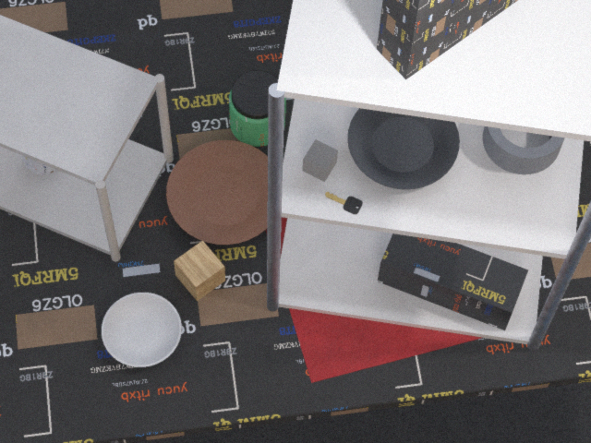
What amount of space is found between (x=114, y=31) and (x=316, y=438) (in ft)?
3.52

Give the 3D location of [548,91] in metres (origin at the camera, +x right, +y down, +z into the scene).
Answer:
(0.288, -0.148, 1.740)

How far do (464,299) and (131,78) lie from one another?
0.58 metres

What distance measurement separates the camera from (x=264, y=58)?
2511mm

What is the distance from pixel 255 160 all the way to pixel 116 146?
1.058 ft

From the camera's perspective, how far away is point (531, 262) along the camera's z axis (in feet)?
7.71

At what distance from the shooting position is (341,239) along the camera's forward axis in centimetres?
236.0

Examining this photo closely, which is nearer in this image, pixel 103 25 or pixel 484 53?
pixel 484 53

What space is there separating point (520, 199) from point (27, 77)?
2.383 feet

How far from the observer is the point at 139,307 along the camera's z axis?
2307 mm

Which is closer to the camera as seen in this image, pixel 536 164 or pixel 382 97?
pixel 382 97

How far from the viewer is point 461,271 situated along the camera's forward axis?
2259 mm

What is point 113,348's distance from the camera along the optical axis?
227.1 cm

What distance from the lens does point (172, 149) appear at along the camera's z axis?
2.40m

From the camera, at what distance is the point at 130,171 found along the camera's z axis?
7.888 feet

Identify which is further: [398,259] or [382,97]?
[398,259]

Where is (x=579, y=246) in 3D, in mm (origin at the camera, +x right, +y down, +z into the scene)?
(364, 33, 1956)
